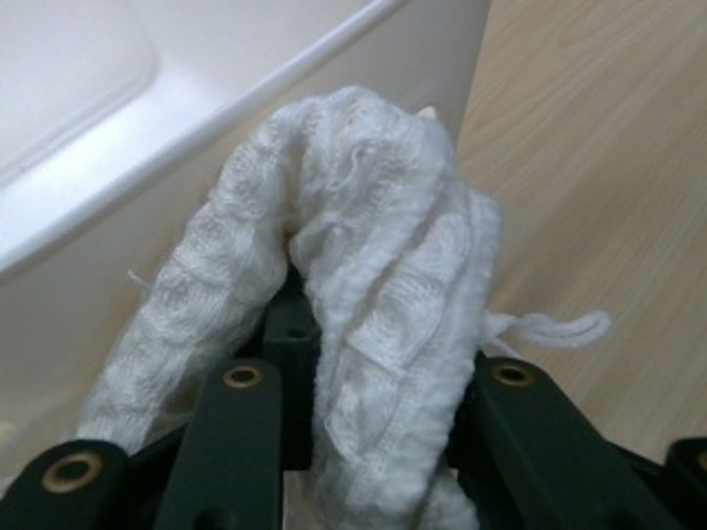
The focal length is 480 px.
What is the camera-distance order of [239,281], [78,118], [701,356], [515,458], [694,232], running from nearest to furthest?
[515,458] → [239,281] → [701,356] → [694,232] → [78,118]

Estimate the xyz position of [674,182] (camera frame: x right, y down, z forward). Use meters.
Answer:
(0.158, -0.041, 0.251)

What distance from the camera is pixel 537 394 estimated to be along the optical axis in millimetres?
71

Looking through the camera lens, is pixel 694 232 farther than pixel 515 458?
Yes

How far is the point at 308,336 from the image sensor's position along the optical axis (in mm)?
78

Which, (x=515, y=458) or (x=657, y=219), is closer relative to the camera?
(x=515, y=458)

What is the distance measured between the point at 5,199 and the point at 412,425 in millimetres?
289

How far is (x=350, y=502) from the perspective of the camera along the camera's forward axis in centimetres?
7.0

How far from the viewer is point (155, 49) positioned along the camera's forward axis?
0.296 m

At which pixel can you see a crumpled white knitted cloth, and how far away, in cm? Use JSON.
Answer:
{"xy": [372, 221], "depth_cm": 8.0}

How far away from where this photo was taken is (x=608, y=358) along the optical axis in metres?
0.203

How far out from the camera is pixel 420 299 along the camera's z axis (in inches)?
2.94

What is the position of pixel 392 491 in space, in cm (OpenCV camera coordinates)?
(0.5, 3.2, 6.8)

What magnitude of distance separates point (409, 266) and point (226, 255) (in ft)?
0.104

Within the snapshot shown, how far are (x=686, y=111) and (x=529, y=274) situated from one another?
0.144m

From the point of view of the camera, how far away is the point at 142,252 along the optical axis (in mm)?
92

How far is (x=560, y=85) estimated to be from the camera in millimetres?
296

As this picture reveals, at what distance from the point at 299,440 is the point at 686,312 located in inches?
7.87
